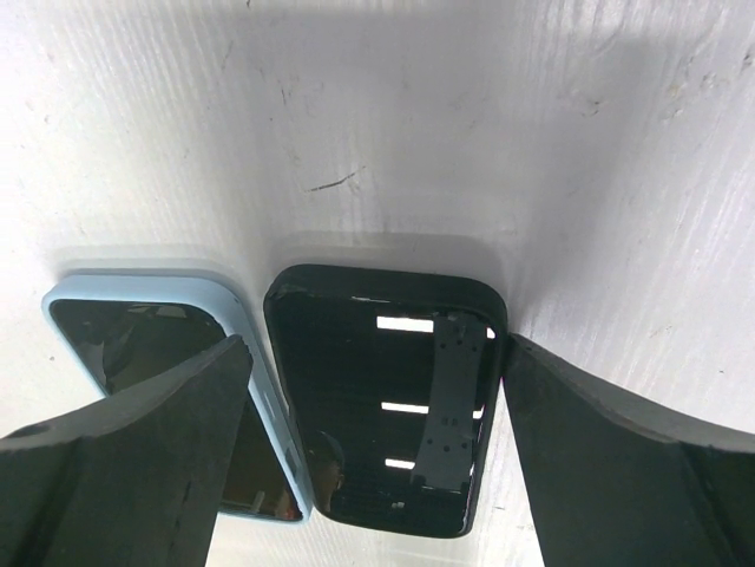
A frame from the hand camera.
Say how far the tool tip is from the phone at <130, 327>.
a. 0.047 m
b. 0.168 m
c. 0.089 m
c
